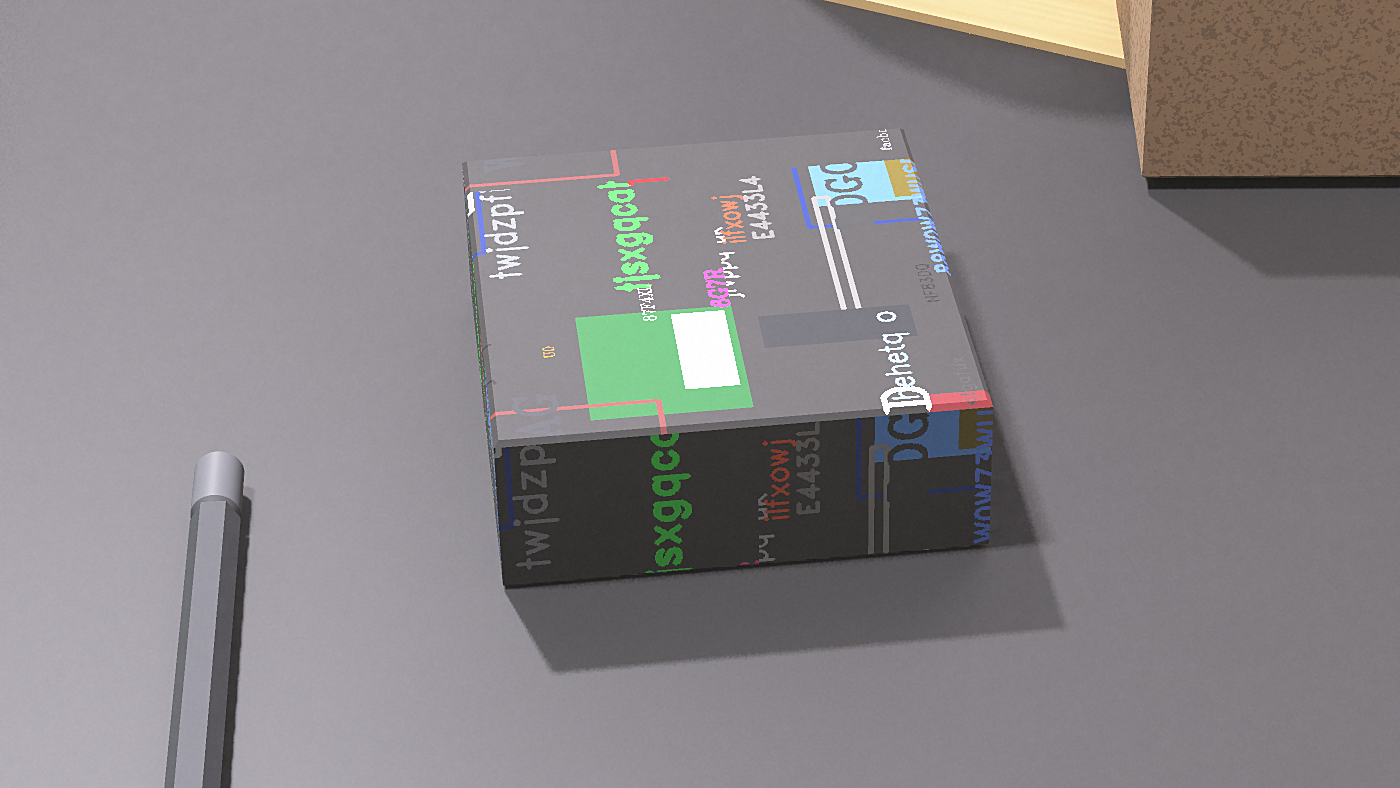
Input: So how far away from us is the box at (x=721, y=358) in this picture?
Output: Looks like 0.528 m.
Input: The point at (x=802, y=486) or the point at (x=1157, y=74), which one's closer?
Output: That would be the point at (x=802, y=486).
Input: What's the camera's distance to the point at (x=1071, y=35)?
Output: I'd say 0.661 m.
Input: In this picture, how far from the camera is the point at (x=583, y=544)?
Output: Somewhere near 0.523 m.
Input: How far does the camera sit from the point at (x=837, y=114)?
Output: Close to 0.642 m.
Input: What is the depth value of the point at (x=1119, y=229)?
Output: Maybe 0.607 m.
